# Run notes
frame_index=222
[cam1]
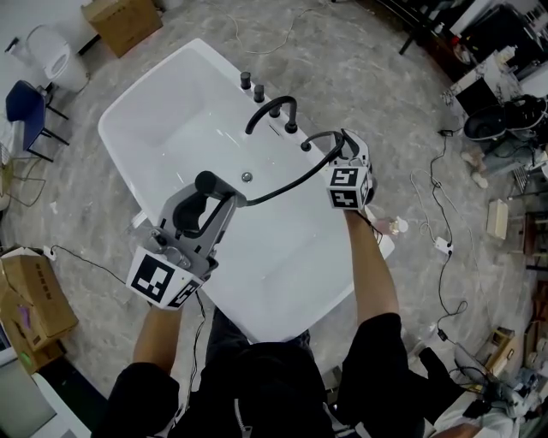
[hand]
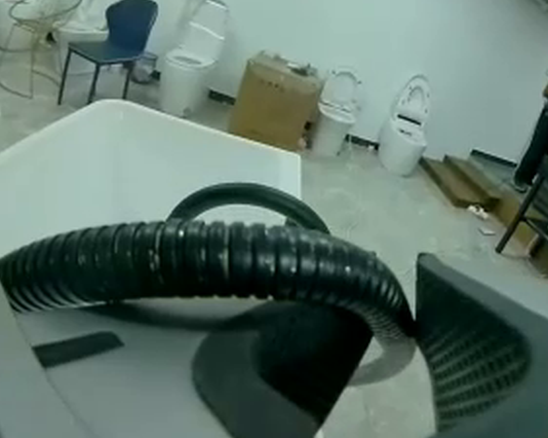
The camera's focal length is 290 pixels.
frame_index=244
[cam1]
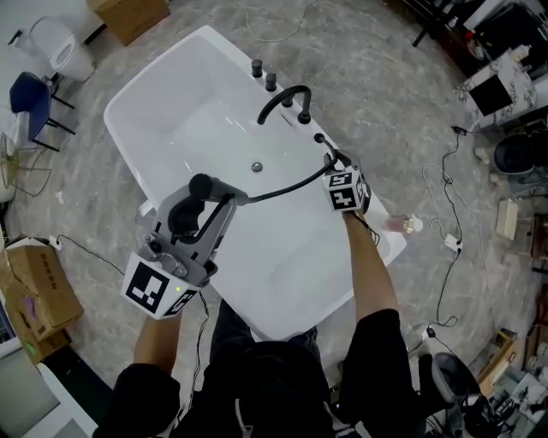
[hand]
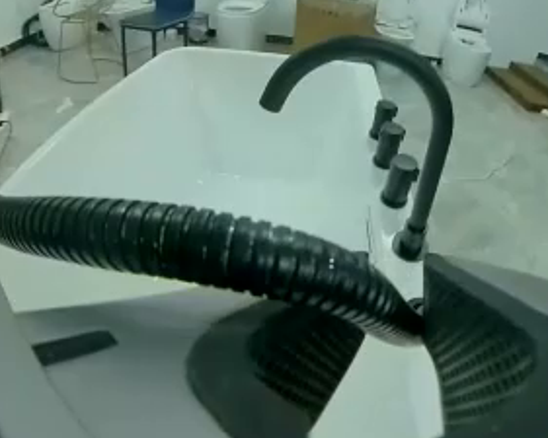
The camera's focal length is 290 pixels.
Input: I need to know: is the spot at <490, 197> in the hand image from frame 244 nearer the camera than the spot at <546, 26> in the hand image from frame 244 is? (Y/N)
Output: Y
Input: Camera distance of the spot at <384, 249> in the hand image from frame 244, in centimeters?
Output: 41 cm
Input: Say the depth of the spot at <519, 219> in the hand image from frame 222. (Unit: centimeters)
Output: 164 cm
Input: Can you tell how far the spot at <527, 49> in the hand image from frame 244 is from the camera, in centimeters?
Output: 200 cm
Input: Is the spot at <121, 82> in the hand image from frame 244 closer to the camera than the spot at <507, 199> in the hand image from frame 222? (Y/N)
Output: Y
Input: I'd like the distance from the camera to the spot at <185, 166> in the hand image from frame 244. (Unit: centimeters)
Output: 108 cm
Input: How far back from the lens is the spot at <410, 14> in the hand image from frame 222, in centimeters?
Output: 218 cm
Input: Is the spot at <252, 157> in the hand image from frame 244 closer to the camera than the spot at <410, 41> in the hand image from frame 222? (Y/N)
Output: Y
